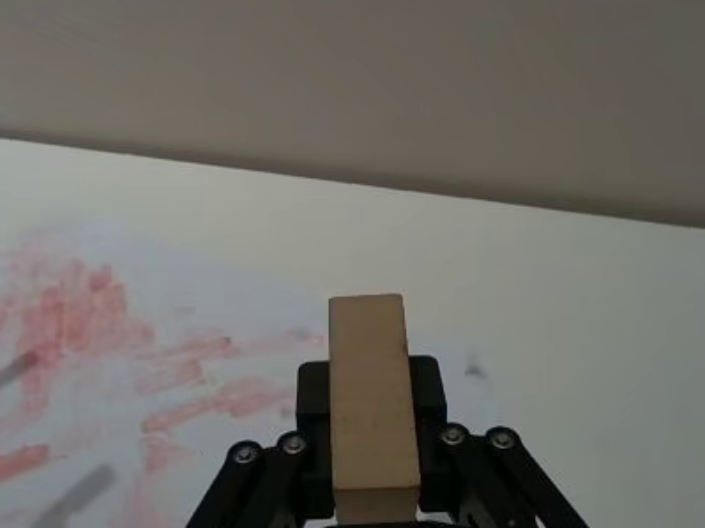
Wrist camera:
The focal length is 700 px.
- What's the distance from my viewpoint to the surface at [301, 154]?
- 0.425 meters.
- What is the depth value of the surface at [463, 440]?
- 0.149 meters.
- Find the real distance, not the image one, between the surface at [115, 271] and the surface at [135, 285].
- 0.019 meters.
